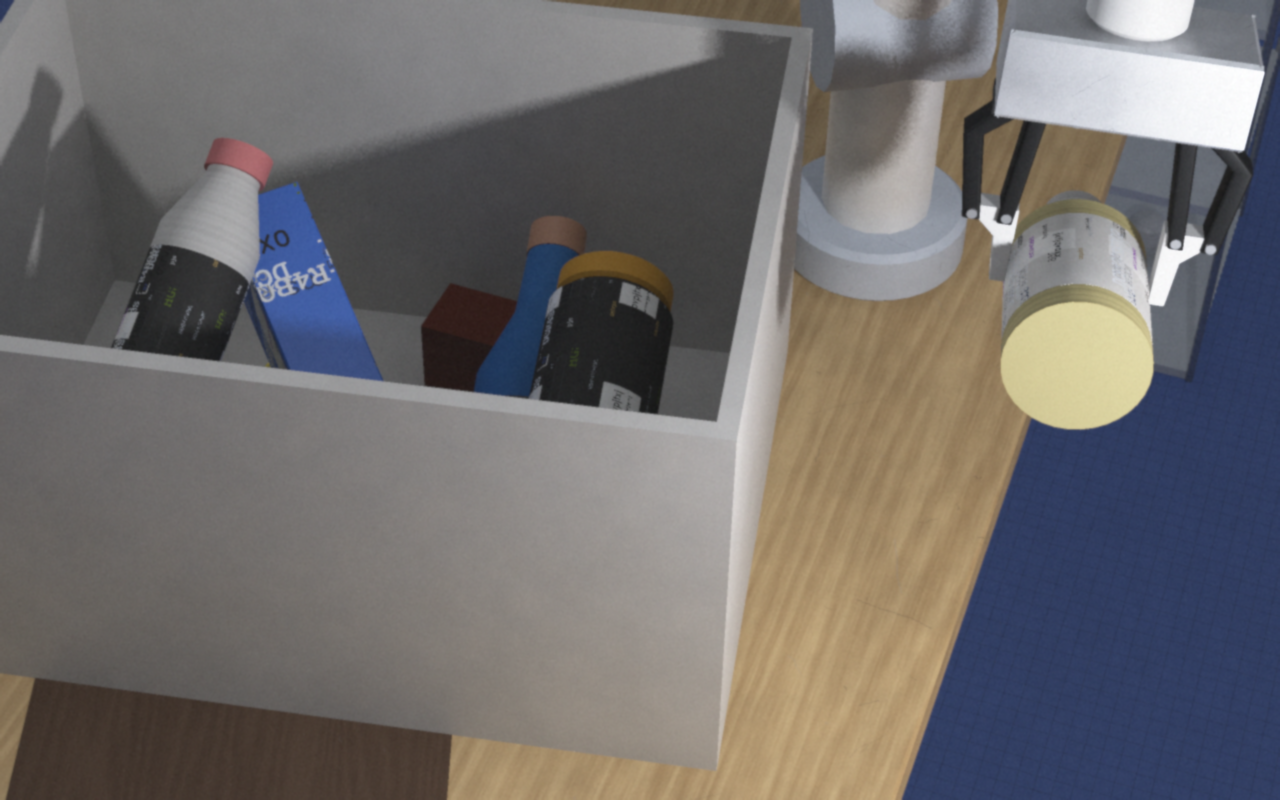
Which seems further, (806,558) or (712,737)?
(806,558)

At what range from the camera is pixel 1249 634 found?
94.05 inches

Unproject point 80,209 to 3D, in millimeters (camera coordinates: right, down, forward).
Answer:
(-307, -104, 1314)

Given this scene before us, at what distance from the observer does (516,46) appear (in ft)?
4.029

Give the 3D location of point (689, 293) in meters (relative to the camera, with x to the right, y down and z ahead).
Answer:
(0.027, -0.059, 1.324)

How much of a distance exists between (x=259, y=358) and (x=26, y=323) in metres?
0.139

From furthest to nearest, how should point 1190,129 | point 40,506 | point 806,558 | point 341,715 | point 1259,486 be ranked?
point 1259,486 → point 806,558 → point 341,715 → point 40,506 → point 1190,129

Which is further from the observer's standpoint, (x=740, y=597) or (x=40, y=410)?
(x=740, y=597)

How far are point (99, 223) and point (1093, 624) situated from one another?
4.371 ft

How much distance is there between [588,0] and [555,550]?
647 mm

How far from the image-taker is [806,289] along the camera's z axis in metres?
1.394

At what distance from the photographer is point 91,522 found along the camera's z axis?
1087 mm

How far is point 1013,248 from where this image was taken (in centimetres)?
106.3

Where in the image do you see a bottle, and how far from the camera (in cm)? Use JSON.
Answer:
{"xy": [1076, 314], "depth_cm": 99.4}

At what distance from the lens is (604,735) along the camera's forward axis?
44.65 inches

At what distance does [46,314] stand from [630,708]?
1.316 feet

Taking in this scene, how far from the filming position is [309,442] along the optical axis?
3.376 feet

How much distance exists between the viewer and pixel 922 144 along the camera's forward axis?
134.1 cm
